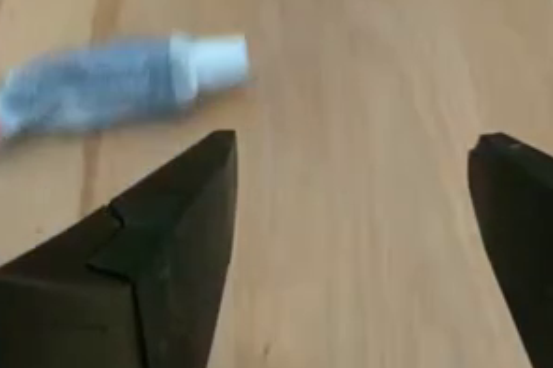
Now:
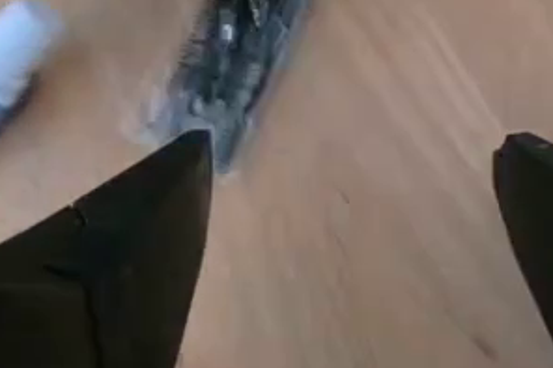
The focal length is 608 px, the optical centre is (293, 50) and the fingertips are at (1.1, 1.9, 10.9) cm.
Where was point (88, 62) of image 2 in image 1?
[250, 102]
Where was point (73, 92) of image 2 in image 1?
[228, 116]
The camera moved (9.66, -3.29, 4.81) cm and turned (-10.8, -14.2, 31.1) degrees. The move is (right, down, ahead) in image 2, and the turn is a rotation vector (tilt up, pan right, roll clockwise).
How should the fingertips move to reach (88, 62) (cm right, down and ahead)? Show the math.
Same point in image 1: (250, 102)
Lens distortion: small
Corrected for the turn = (250, 102) rotated by (10.8, 14.2, -31.1) degrees = (398, -34)
Shift in x = 398 - 88 = 310 px
Pixels from centre = 398 - 293 = 105 px
Depth = (focal length * move right - pixels from centre * move ahead) / shift = (608 * 9.66 - 105 * 4.81) / 310 = (5873.28 - 505.05) / 310 = 5368.23 / 310 = 17.3 cm
Right of the camera = (x - centre x) * depth / focal length = (88 - 293) * 17.3 / 608 = -5.8 cm
Down from the camera = (y - centre y) * depth / focal length = (62 - 50) * 17.3 / 608 = 0.3 cm
Offset = (right, down, depth) - fingertips = (-5.8, 0.3, 17.3) - (1.1, 1.9, 10.9) = (-6.9, -1.6, 6.4) cm
Is that point where the fingertips would close? no
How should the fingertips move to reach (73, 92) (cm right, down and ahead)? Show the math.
Same point in image 1: (228, 116)
Lens distortion: small
Corrected for the turn = (228, 116) rotated by (10.8, 14.2, -31.1) degrees = (386, -10)
Shift in x = 386 - 73 = 313 px
Pixels from centre = 386 - 293 = 93 px
Depth = (focal length * move right - pixels from centre * move ahead) / shift = (608 * 9.66 - 93 * 4.81) / 313 = (5873.28 - 447.33) / 313 = 5425.95 / 313 = 17.3 cm
Right of the camera = (x - centre x) * depth / focal length = (73 - 293) * 17.3 / 608 = -6.3 cm
Down from the camera = (y - centre y) * depth / focal length = (92 - 50) * 17.3 / 608 = 1.2 cm
Offset = (right, down, depth) - fingertips = (-6.3, 1.2, 17.3) - (1.1, 1.9, 10.9) = (-7.4, -0.7, 6.4) cm
Is that point where the fingertips would close? no
